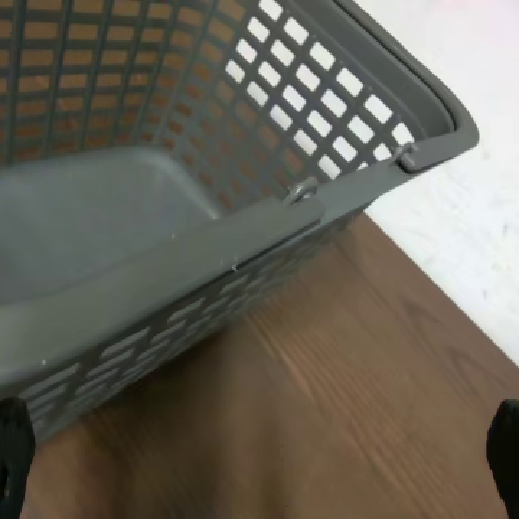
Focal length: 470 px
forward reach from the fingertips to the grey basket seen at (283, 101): 15 inches
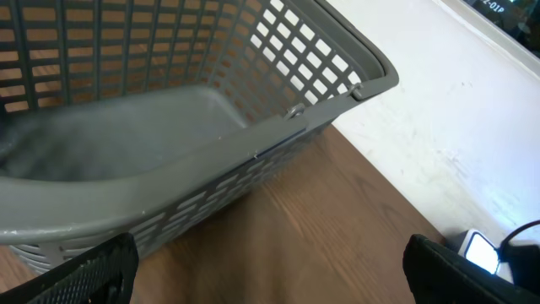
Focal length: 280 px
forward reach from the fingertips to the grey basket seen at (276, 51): 16 inches
